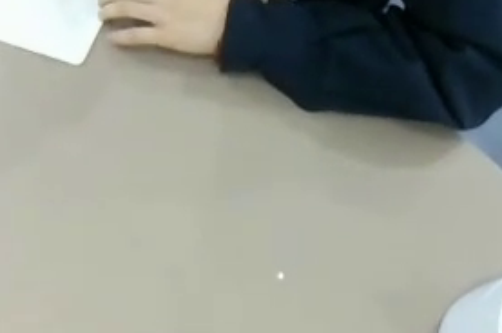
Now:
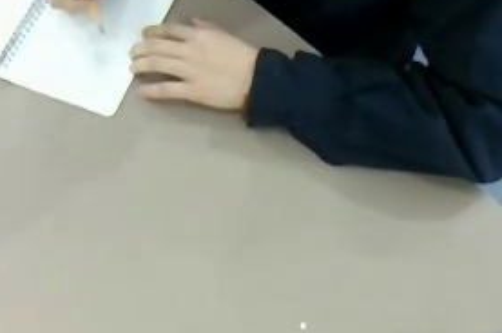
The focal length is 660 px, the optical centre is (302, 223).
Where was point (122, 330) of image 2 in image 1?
[97, 285]
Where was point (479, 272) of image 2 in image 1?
[459, 219]
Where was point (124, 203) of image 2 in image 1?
[95, 154]
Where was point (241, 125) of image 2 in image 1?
[214, 71]
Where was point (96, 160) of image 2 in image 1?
[67, 111]
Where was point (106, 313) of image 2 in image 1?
[79, 268]
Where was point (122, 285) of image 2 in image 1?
[95, 238]
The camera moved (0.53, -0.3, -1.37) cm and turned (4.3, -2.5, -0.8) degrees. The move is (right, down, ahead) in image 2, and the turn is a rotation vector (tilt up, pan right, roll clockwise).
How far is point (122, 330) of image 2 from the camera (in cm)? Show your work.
Same point in image 1: (97, 285)
Lens distortion: too large to triangulate
Depth ≈ 57.0 cm
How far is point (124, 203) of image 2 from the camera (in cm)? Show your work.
Same point in image 1: (95, 154)
Lens distortion: too large to triangulate
Depth ≈ 60.8 cm
